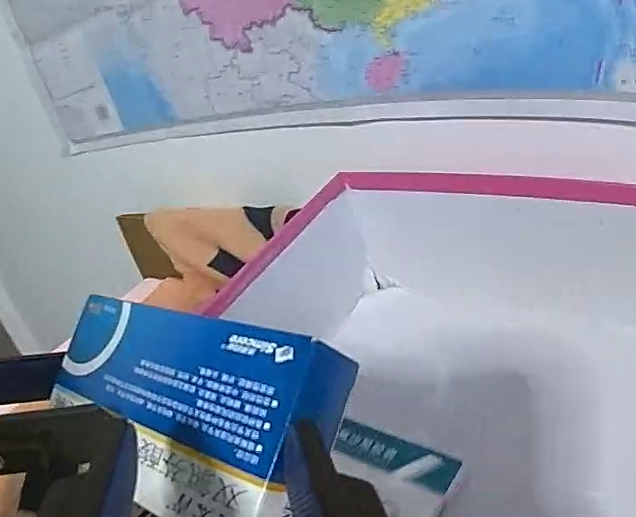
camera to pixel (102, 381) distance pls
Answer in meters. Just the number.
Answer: 0.150
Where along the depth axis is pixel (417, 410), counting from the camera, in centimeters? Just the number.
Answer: 32.3
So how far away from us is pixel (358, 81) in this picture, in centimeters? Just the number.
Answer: 40.0
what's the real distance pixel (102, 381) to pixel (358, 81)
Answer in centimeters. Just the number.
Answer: 32.1
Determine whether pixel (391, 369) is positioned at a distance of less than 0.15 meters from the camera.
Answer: No.
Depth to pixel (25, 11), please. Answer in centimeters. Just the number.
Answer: 56.4
